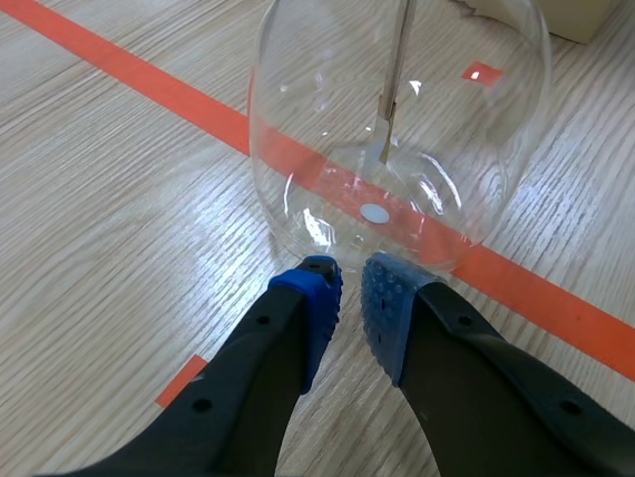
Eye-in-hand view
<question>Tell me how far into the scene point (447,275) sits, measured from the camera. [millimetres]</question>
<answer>169 millimetres.</answer>
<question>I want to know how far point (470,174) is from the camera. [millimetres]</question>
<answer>199 millimetres.</answer>
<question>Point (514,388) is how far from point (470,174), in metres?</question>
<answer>0.146 metres.</answer>
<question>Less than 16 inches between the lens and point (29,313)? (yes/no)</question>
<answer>Yes.</answer>
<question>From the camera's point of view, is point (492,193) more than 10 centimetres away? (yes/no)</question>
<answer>Yes.</answer>
